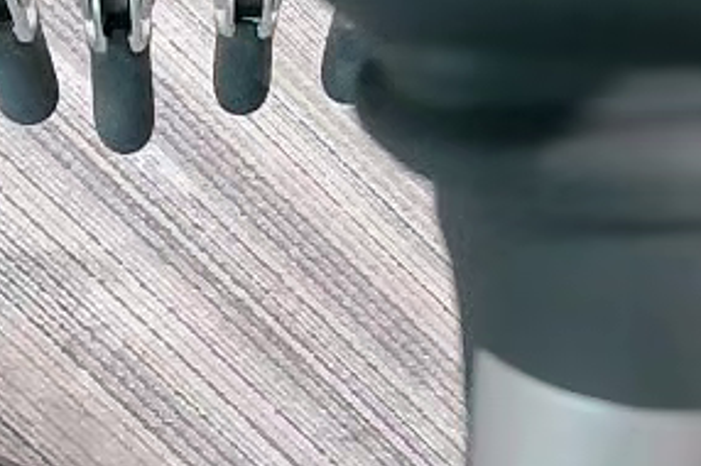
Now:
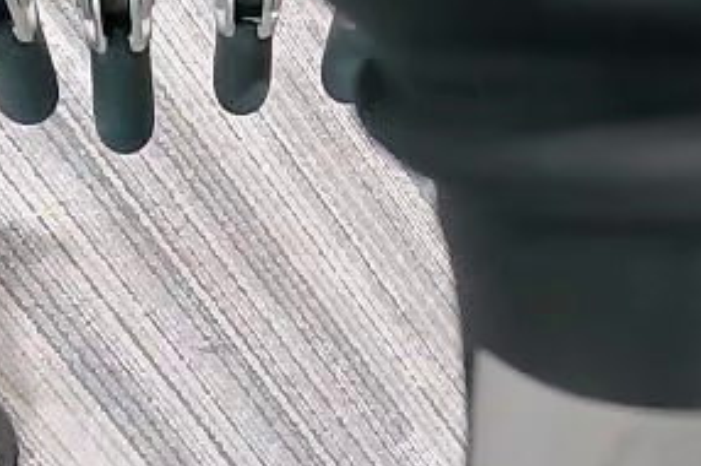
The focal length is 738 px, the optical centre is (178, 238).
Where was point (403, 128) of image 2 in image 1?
on the gripper
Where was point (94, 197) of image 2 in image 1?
[203, 299]
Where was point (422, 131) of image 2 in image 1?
on the gripper
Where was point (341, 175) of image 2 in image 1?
hidden
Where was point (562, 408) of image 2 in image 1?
on the gripper
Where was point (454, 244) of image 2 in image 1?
on the gripper
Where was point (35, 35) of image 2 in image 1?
on the gripper
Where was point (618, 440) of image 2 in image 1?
on the gripper
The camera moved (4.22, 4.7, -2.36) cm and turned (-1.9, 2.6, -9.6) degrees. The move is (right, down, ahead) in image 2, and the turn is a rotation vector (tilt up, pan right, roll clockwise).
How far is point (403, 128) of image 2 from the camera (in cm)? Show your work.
In image 1: it moves with the camera, so can't triangulate
Depth by eye ~ 6.1 cm
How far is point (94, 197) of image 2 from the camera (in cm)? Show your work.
In image 1: (203, 299)
Lens distortion: small
Corrected for the turn = (203, 299) rotated by (1.9, -2.6, 9.6) degrees = (161, 275)
Disparity in y = 275 - 197 = 78 px
Pixels from centre = 275 - 238 = 37 px
Depth = (focal length * move down - pixels from centre * move ahead) / disparity = (738 * 4.7 - 37 * (-2.36)) / 78 = (3468.6 - (-87.32)) / 78 = 3555.92 / 78 = 45.6 cm
